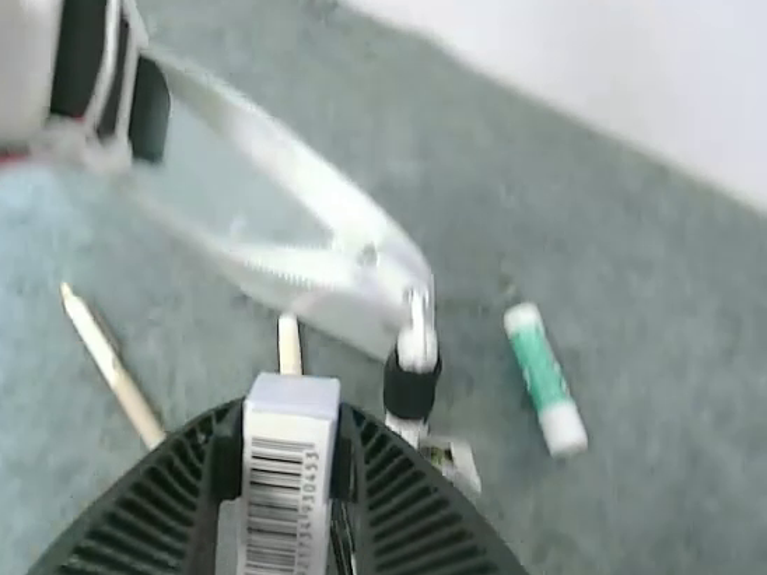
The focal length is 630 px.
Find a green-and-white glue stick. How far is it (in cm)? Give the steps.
Position in the image: (557, 409)
Opposite edges: (518, 306), (571, 453)
Size in the image = √((571 - 518)² + (453 - 306)²) = 156 px
True size ≈ 8.7 cm
Depth = focal length · true size / size in the image = 630 · 8.7 / 156 = 35.1 cm
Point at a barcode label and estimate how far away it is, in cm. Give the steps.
Position in the image: (277, 469)
Opposite edges: (248, 508), (308, 513)
Size in the image = √((308 - 248)² + (513 - 508)²) = 60 px
True size ≈ 1.2 cm
Depth = focal length · true size / size in the image = 630 · 1.2 / 60 = 12.6 cm
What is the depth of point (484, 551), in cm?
9.0
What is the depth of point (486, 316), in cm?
37.7
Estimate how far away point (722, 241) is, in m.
0.40
